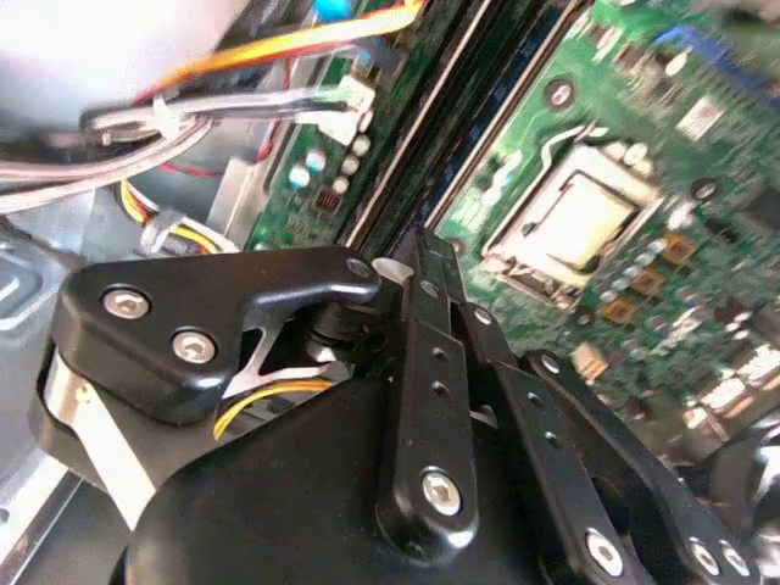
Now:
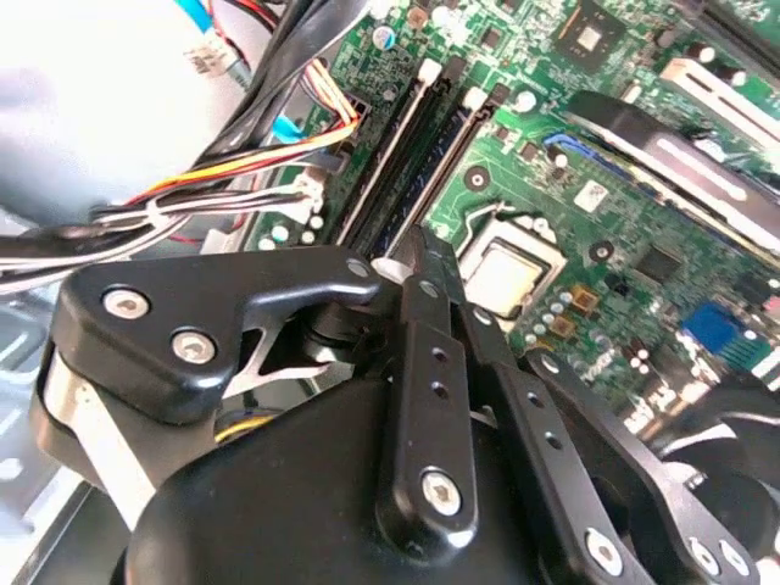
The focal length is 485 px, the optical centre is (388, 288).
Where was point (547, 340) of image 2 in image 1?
[626, 299]
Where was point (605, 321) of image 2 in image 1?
[696, 277]
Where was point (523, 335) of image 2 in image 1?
[598, 293]
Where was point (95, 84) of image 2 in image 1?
out of view
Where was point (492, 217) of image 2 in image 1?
[574, 144]
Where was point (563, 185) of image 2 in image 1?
[666, 105]
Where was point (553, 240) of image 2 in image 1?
[647, 175]
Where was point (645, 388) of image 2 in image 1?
[735, 358]
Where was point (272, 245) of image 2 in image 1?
[305, 176]
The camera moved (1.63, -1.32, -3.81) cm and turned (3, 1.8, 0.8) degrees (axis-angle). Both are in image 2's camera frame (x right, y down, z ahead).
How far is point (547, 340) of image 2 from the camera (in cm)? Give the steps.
Match in image 1: (626, 299)
Lens distortion: small
Without the rotation = (626, 299) rotated by (-3, -1.8, -0.8) degrees = (608, 321)
Disparity in x = 608 − 547 = 61 px
Pixels from centre = 608 − 388 = 220 px
Depth = (focal length × move right − pixels from centre × move ahead) / disparity = (485 × 1.63 − 220 × (-3.81)) / 61 = (790.55 − (-838.2)) / 61 = 1628.75 / 61 = 26.7 cm
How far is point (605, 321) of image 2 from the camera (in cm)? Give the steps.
Match in image 1: (696, 277)
Lens distortion: small
Without the rotation = (696, 277) rotated by (-3, -1.8, -0.8) degrees = (675, 298)
Disparity in x = 675 − 605 = 70 px
Pixels from centre = 675 − 388 = 287 px
Depth = (focal length × move right − pixels from centre × move ahead) / disparity = (485 × 1.63 − 287 × (-3.81)) / 70 = (790.55 − (-1093.47)) / 70 = 1884.02 / 70 = 26.9 cm
